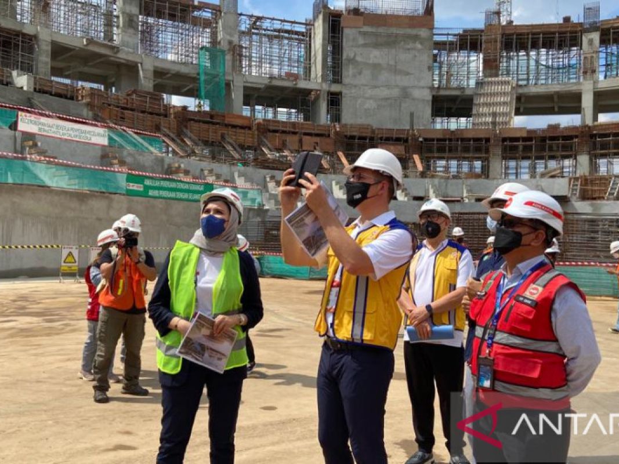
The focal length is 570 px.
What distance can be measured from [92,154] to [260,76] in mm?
22971

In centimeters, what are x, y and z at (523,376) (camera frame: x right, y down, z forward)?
(94, 63, 249)

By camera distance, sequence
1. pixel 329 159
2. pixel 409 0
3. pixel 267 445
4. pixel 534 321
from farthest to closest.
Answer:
1. pixel 409 0
2. pixel 329 159
3. pixel 267 445
4. pixel 534 321

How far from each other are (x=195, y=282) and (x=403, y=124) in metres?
45.8

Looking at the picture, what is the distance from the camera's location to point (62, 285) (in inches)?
724

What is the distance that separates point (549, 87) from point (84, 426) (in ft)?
158

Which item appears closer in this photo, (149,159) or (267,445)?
(267,445)

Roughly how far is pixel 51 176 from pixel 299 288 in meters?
10.2

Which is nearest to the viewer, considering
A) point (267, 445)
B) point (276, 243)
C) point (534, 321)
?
point (534, 321)

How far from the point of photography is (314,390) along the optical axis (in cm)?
661

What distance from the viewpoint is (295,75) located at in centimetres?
4871

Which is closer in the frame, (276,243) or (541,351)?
(541,351)

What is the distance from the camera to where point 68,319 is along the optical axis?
11746 mm

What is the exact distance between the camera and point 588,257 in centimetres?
2824

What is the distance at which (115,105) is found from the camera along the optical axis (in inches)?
1488

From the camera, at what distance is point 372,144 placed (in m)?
45.9

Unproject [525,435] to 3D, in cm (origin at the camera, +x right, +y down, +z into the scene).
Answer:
(93, 88, 244)

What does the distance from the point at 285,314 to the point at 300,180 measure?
10.8m

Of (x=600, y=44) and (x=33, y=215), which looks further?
(x=600, y=44)

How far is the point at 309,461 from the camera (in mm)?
4338

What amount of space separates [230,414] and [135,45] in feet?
146

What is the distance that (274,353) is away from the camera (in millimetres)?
8728

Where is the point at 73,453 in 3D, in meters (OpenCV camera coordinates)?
(-1.82, 1.70, 4.45)
